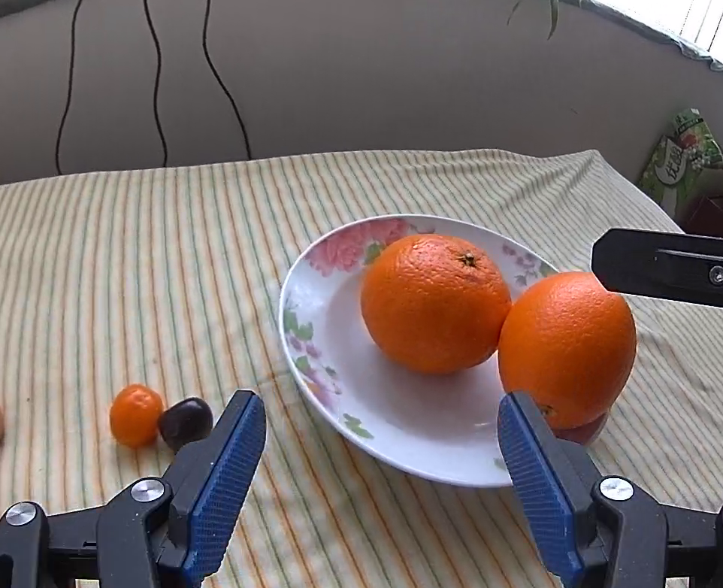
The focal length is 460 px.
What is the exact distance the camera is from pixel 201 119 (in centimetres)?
48.0

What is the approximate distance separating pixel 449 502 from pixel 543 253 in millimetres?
224

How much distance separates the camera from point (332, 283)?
0.25 meters

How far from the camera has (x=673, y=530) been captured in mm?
62

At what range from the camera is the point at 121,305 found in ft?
0.79

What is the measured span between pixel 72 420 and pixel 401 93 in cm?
51.2

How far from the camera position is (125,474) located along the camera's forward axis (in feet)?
0.57

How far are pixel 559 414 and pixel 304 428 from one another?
11.4 cm

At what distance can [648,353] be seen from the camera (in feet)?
0.91

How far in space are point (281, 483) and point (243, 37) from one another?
0.44 m

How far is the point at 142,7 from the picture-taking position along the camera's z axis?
0.36m

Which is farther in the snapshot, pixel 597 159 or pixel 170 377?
pixel 597 159

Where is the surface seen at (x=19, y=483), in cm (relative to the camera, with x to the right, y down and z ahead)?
(-15.6, 8.6, 15.4)

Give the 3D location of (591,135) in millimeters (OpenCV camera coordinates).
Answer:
(395, -271, 694)

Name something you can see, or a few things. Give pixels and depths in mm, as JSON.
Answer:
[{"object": "flowered white plate", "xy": [316, 351], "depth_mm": 215}, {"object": "dark grape", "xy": [185, 422], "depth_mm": 181}]

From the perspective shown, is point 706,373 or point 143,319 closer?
point 143,319

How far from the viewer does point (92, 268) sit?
25.4 centimetres

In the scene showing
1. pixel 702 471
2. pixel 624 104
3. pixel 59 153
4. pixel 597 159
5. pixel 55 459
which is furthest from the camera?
pixel 624 104
